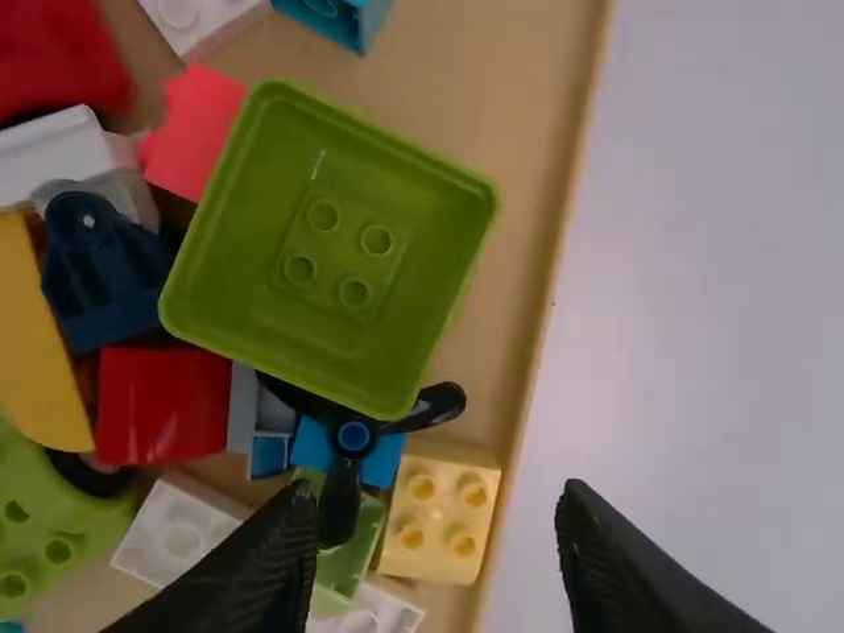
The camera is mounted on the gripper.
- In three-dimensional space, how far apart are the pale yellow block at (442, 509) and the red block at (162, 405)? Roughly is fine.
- 9 centimetres.
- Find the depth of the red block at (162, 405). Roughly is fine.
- 14 centimetres.
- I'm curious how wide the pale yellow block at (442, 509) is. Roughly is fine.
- 3 centimetres.
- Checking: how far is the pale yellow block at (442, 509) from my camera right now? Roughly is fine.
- 16 centimetres.
